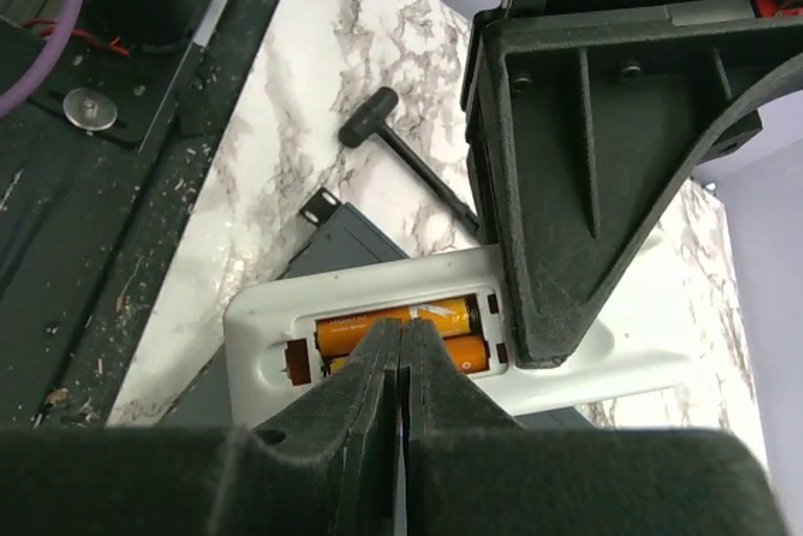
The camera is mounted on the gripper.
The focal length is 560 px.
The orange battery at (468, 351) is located 1.8 cm from the end effector's fingertips.
